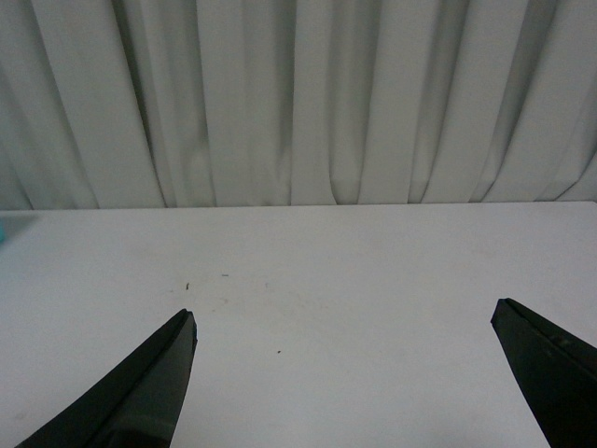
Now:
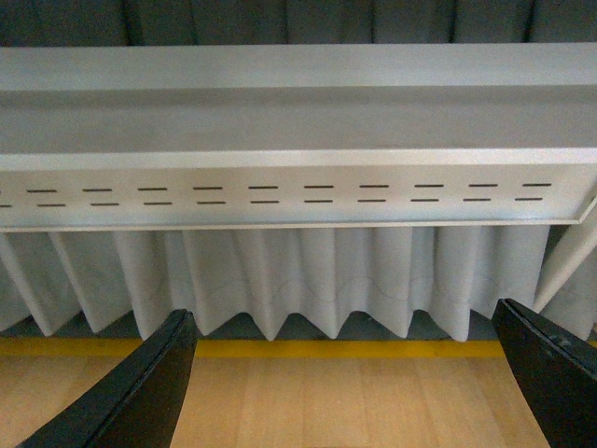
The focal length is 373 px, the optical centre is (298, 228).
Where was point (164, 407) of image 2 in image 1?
on the gripper
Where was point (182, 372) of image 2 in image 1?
on the gripper
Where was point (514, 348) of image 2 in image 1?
on the gripper
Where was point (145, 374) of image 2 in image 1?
on the gripper
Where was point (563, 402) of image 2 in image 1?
on the gripper
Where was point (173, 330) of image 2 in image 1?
on the gripper
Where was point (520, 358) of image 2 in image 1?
on the gripper
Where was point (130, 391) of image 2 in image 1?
on the gripper
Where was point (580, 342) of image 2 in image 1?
on the gripper
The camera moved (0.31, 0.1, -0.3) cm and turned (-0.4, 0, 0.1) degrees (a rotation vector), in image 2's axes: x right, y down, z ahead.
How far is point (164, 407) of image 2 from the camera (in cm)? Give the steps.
Same point in image 1: it moves with the camera, so can't triangulate
Depth by eye ≈ 8.2 cm
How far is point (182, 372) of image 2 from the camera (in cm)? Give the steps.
Same point in image 1: it moves with the camera, so can't triangulate
Depth by eye ≈ 9.0 cm
